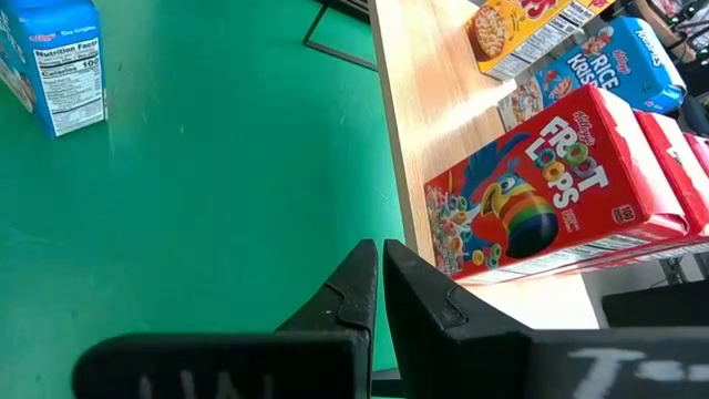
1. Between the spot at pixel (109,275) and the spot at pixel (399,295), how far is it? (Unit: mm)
262 millimeters
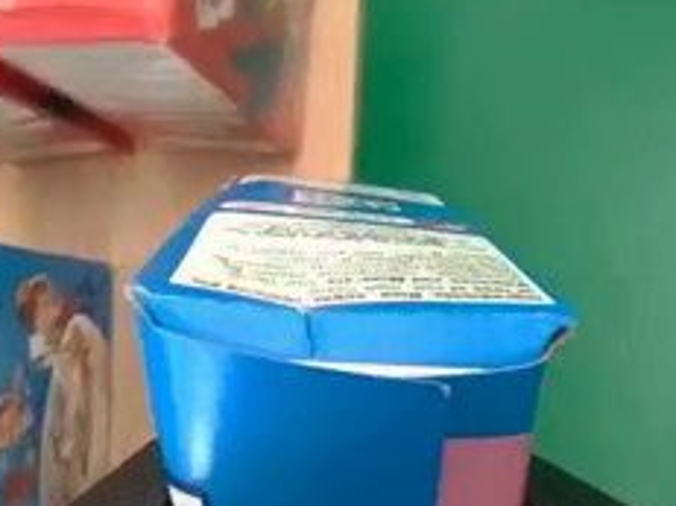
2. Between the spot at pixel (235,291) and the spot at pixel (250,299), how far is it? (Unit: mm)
3 millimeters
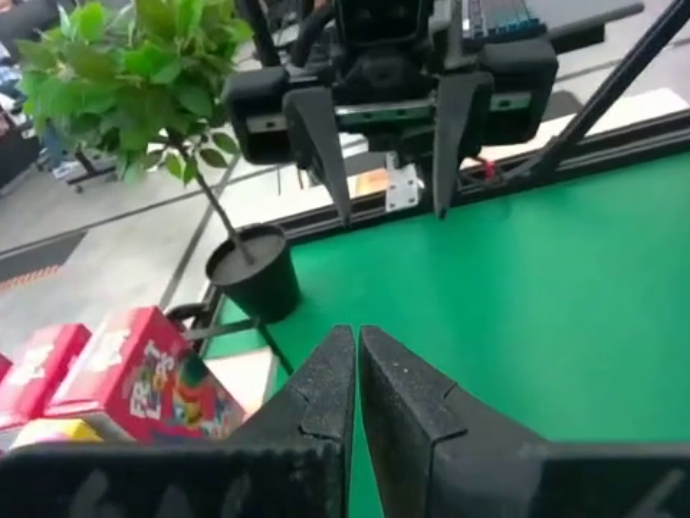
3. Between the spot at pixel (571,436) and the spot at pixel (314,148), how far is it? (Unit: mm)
329 millimeters
